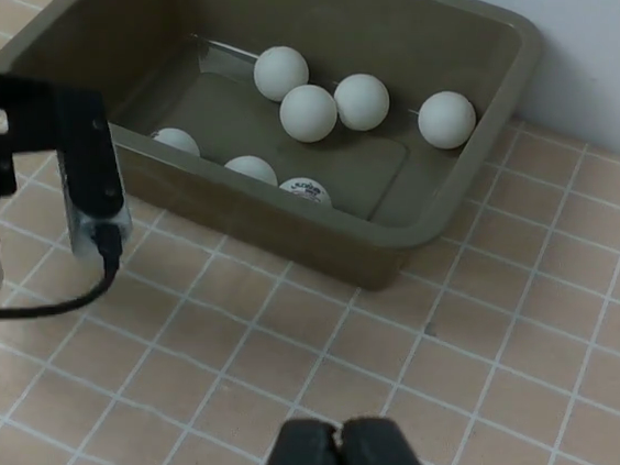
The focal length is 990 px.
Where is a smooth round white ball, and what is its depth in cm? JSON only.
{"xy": [310, 108], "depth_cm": 69.1}
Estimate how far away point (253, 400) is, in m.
0.580
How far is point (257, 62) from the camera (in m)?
0.743
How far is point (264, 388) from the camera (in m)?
0.586
